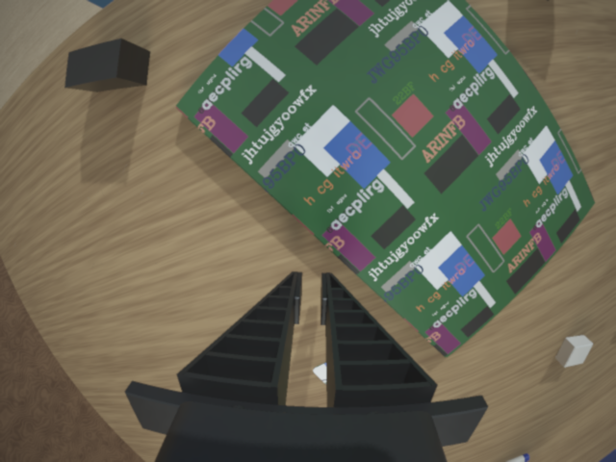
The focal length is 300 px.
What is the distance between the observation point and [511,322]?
18.0cm

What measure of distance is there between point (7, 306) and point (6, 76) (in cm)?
115.9

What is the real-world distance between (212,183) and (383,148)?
9.3 centimetres

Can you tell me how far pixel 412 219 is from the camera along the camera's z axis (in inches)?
5.91

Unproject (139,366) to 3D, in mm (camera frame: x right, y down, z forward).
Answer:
(-139, 111, 204)

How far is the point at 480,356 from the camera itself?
0.620 ft

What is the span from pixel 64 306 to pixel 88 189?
11.4 centimetres

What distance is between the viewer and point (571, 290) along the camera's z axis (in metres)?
0.172

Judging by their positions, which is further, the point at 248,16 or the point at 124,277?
the point at 124,277

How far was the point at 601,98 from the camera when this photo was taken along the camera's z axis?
129mm

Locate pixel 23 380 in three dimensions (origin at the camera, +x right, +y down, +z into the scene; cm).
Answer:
(-38.2, 20.1, 23.9)

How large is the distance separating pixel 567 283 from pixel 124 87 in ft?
1.099

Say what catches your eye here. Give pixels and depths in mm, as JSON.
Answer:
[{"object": "book", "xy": [399, 150], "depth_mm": 140}, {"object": "block", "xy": [108, 66], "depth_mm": 113}]

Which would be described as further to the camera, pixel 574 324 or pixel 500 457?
pixel 500 457

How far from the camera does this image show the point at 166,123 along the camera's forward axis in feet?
0.494

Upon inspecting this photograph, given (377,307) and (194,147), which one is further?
(377,307)

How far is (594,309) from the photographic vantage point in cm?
17.7

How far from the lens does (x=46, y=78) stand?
5.50 inches
